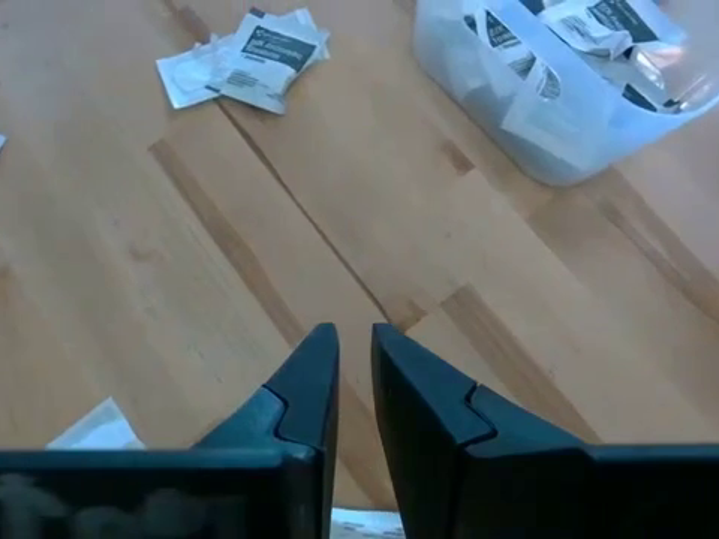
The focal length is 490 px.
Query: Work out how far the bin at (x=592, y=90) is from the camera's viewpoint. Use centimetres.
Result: About 19.3cm.
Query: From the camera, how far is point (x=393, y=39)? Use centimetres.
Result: About 27.5cm.
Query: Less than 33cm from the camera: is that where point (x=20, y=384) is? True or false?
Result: True.
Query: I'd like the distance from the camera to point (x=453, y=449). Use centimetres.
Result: About 6.4cm.
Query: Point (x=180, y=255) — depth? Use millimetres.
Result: About 232mm.
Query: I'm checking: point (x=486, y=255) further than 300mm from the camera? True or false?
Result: False.
